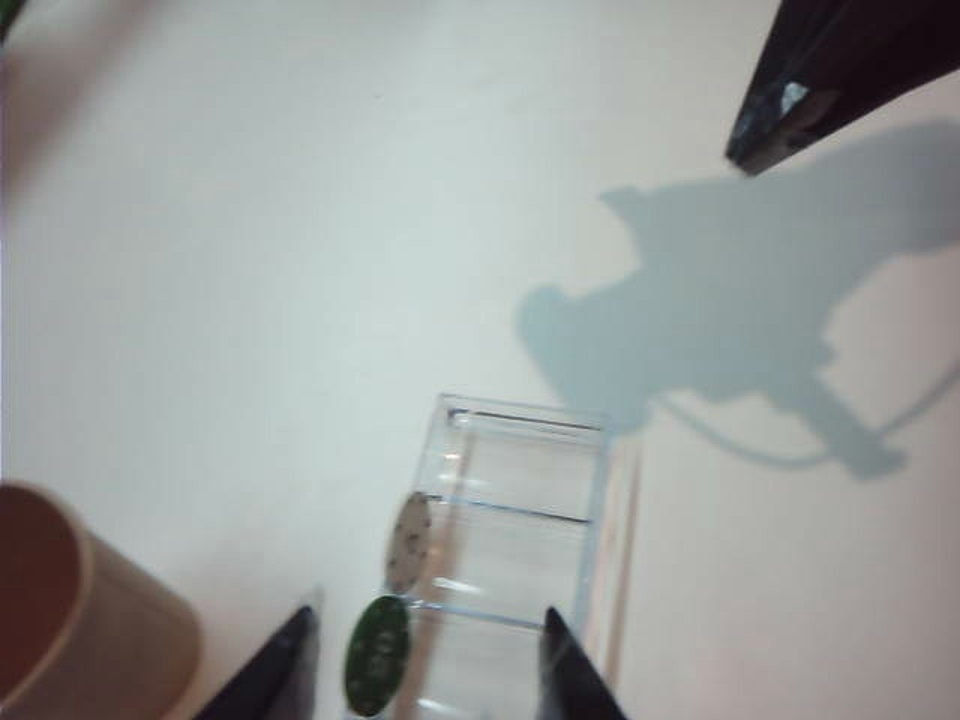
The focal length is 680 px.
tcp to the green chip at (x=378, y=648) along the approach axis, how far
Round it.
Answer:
0.09 m.
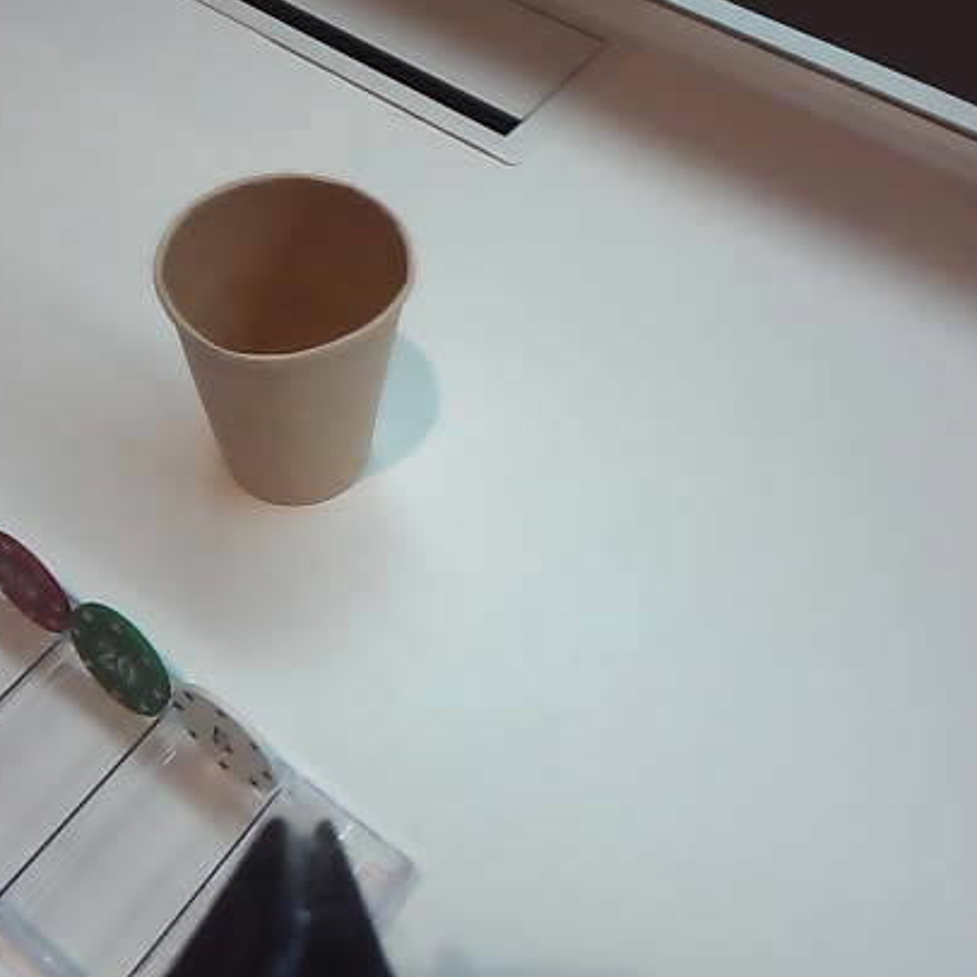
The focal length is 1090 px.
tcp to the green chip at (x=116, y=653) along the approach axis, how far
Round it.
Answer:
0.17 m.
